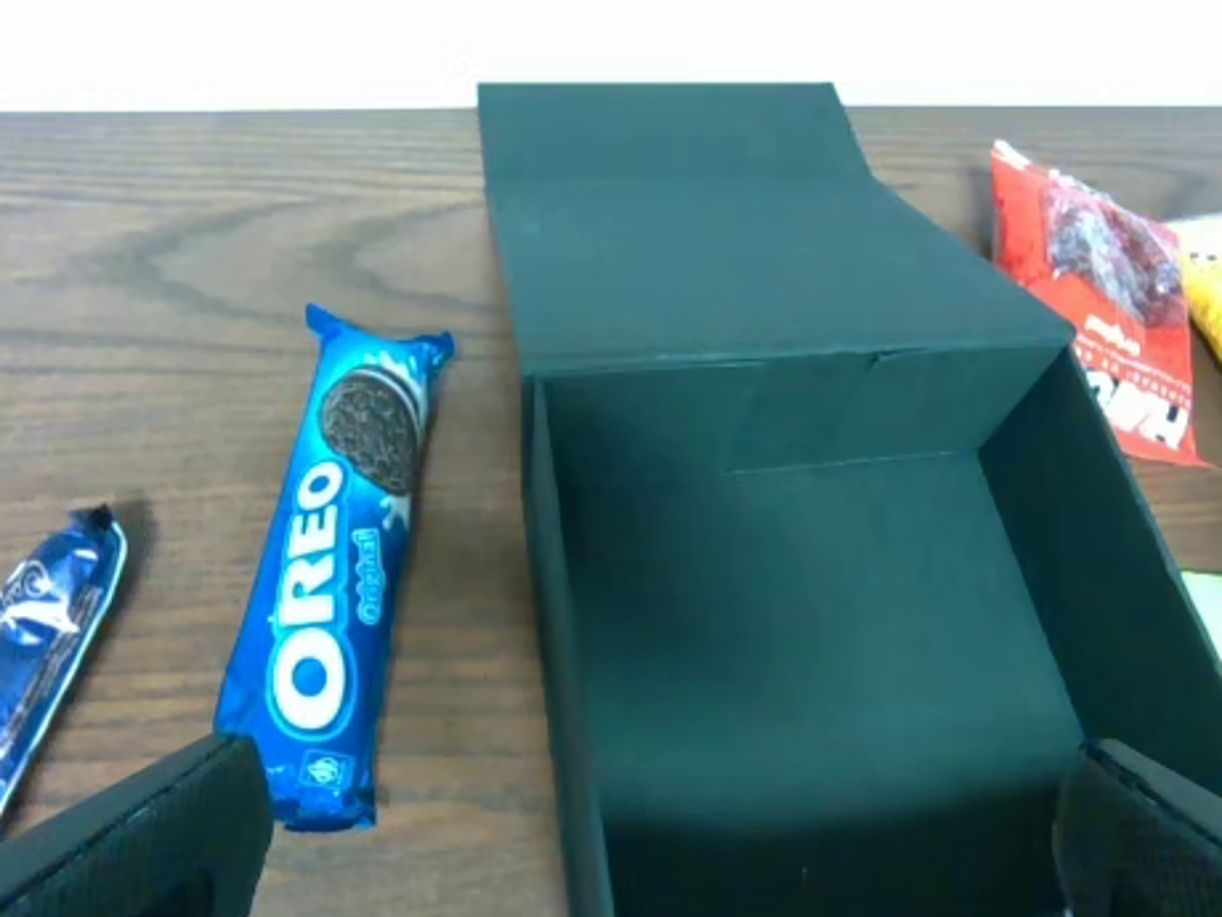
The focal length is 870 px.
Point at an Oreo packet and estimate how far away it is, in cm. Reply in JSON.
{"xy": [306, 668], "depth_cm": 26.1}
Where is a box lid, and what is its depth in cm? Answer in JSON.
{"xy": [707, 237], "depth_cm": 36.6}
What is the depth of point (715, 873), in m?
0.280
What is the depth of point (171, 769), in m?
0.082
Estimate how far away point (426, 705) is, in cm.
29.6
